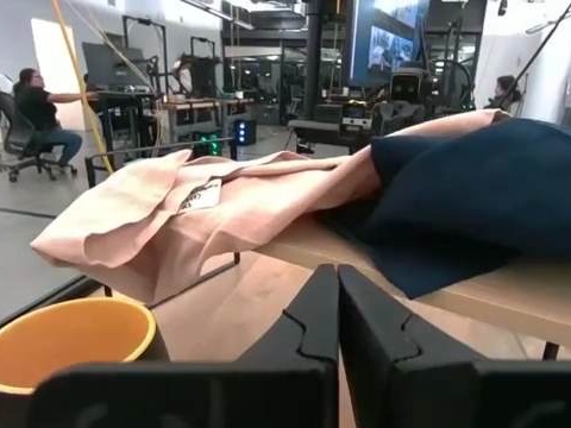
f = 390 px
| the board located at (513, 301) distance from viewpoint (cm) | 20.4 |
| camera proximity the point at (497, 180) vs the point at (355, 243) | point at (497, 180) |
| closest between the point at (421, 246) and the point at (366, 67) | point at (421, 246) |
